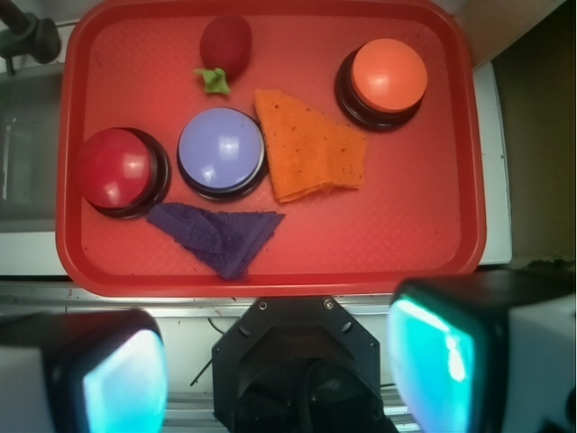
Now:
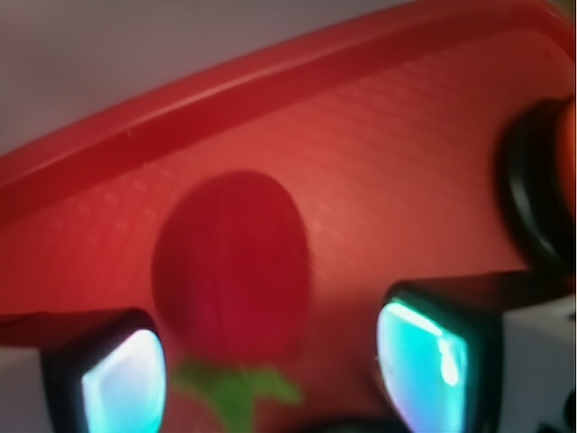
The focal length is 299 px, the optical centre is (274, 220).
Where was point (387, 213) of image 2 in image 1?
[293, 62]
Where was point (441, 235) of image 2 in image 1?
[310, 78]
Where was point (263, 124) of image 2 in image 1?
[263, 16]
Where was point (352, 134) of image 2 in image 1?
[294, 32]
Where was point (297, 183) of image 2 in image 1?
[265, 39]
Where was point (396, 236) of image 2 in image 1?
[292, 71]
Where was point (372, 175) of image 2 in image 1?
[294, 48]
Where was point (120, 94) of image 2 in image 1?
out of view
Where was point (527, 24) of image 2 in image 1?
[406, 19]
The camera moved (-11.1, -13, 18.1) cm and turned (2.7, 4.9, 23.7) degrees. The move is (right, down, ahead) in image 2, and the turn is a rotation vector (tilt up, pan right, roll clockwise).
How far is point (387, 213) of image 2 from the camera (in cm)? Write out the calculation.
Match in image 1: (293, 62)
Lens distortion: small
Without the rotation = (293, 62) rotated by (-2.7, -4.9, -23.7) degrees = (207, 89)
Disparity in x = 207 - 387 = -180 px
Pixels from centre = 207 - 274 = -67 px
Depth = (focal length * move right - pixels from centre * move ahead) / disparity = (299 * (-11.1) - (-67) * 18.1) / (-180) = (-3318.9 - (-1212.7)) / (-180) = -2106.2 / (-180) = 11.7 cm
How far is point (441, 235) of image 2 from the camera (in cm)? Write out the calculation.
Match in image 1: (310, 78)
Lens distortion: small
Without the rotation = (310, 78) rotated by (-2.7, -4.9, -23.7) degrees = (229, 97)
Disparity in x = 229 - 441 = -212 px
Pixels from centre = 229 - 274 = -45 px
Depth = (focal length * move right - pixels from centre * move ahead) / disparity = (299 * (-11.1) - (-45) * 18.1) / (-212) = (-3318.9 - (-814.5)) / (-212) = -2504.4 / (-212) = 11.8 cm
